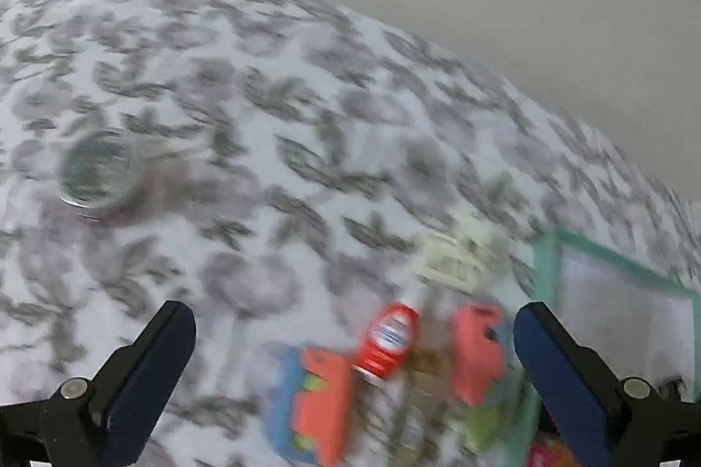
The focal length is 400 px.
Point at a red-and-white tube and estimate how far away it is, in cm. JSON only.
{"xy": [386, 341], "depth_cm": 23.3}
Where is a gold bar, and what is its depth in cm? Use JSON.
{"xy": [418, 409], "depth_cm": 21.3}
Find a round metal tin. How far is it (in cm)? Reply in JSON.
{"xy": [97, 177], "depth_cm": 23.3}
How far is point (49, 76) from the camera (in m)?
0.30
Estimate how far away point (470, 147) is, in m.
0.36
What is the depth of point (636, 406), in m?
0.06
